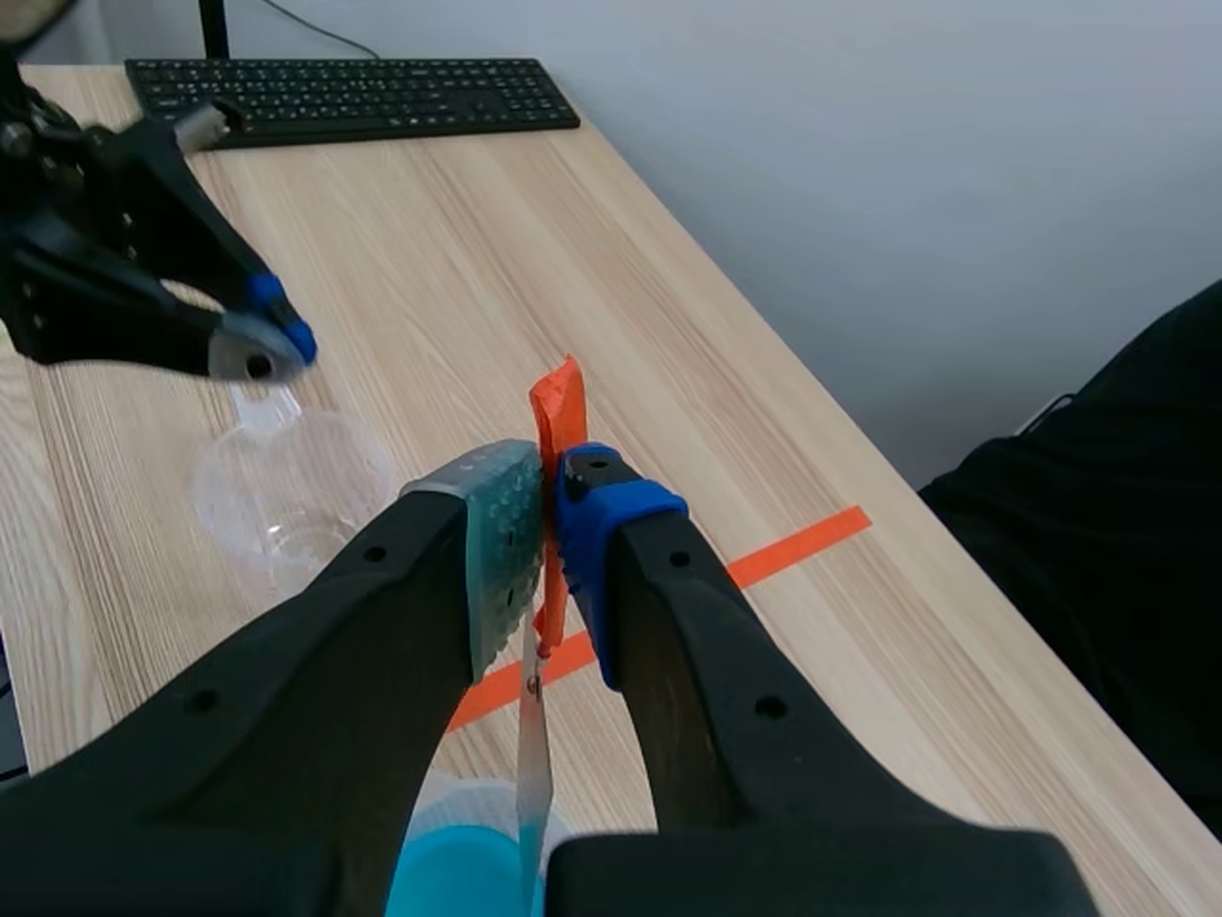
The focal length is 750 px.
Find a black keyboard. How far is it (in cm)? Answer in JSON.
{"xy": [291, 100], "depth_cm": 67.4}
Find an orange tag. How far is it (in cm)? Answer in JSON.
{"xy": [558, 396], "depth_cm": 12.5}
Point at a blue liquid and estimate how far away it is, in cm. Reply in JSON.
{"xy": [461, 870], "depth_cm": 34.1}
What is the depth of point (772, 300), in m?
1.041
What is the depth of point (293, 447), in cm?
40.4
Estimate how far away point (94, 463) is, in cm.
43.4
